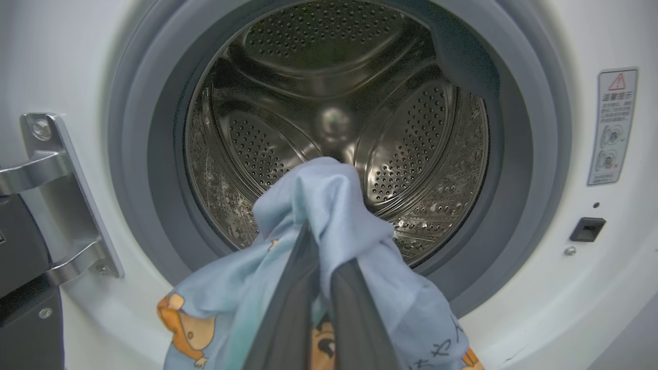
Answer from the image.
Question: Could you estimate how far the point at [54, 202] is from the camera?
Answer: about 0.159 m

Question: Would the steel drum at [334, 118] be farther from the viewpoint than the steel hinge at [56, 195]? (yes/no)
Answer: yes

Question: How far is the point at [217, 15] from where the picture was taken?
Answer: about 0.122 m

Question: Along the viewing direction, how far away is the point at [456, 247]?
Answer: about 0.245 m

Question: With the point at [323, 222] as zero, what's the depth of the point at [584, 288]?
Answer: about 0.114 m

